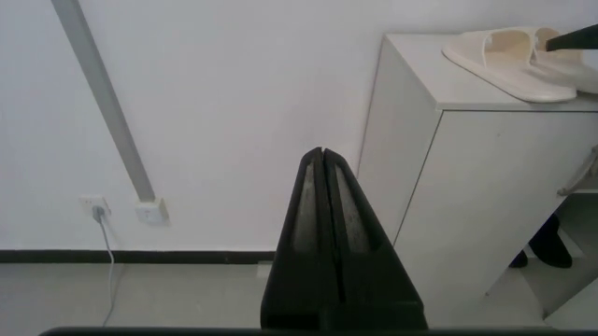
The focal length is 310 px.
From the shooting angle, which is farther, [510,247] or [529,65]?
[510,247]

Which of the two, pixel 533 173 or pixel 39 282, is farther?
pixel 39 282

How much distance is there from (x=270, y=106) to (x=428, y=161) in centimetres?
33.5

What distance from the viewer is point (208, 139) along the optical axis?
25.43 inches

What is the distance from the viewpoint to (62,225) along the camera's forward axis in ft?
2.59

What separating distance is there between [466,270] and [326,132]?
0.38 meters

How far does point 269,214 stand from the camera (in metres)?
0.79

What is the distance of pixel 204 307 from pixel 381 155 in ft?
2.08

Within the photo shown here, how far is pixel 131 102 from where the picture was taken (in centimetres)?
59.0

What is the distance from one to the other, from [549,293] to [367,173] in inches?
20.29

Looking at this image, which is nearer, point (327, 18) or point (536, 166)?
point (536, 166)

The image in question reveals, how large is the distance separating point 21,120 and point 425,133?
74.7 centimetres

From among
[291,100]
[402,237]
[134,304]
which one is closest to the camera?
[402,237]

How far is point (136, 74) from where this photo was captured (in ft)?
1.83

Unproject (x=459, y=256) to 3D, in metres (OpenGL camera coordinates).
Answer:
(0.284, -0.149, -0.528)

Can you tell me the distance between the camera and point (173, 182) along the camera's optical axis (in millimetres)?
713

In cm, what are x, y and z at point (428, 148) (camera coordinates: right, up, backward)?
(15.8, 2.7, -36.5)

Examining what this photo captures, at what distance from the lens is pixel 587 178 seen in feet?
1.32

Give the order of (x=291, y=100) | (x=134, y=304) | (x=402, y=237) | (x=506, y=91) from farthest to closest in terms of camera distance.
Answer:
(x=134, y=304) → (x=291, y=100) → (x=402, y=237) → (x=506, y=91)

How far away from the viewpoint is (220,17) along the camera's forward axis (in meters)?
0.51

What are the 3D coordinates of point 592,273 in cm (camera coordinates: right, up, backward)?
(57.9, -20.1, -58.8)

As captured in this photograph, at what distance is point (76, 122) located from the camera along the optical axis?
24.00 inches

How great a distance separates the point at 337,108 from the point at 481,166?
0.29m
